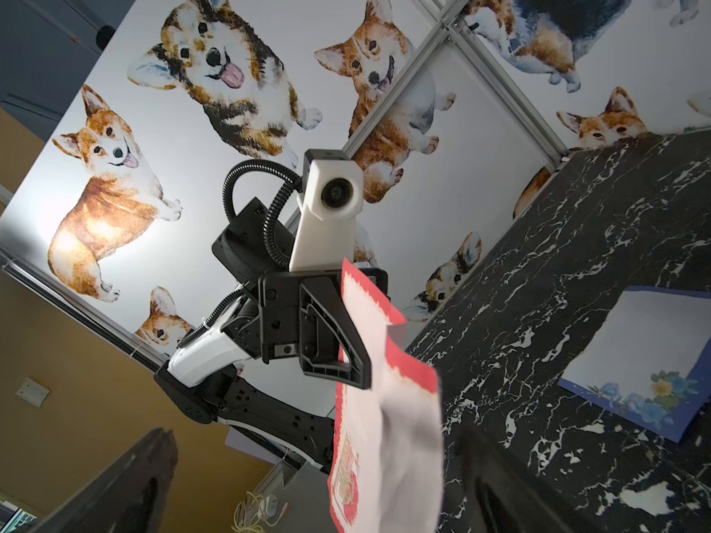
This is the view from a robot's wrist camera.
Does the blue-floral sheet at pixel (660, 350) sit beyond the 70 cm mark from the camera? (yes/no)
No.
What distance is the point at (634, 205) from the camera at (centimeters)?
55.7
Estimate how far from the lens the point at (361, 282) is. (Unit: centimeters)
16.1
What's the depth to the point at (85, 459) (centimeters)?
84.5
ok so the point at (329, 138) and the point at (154, 491), which one is further away from the camera in this shot
point at (329, 138)
What's the depth of the point at (91, 378) in this frame (centimeters)?
81.3
Quick one: depth of the point at (500, 61) (centimeters)?
72.4
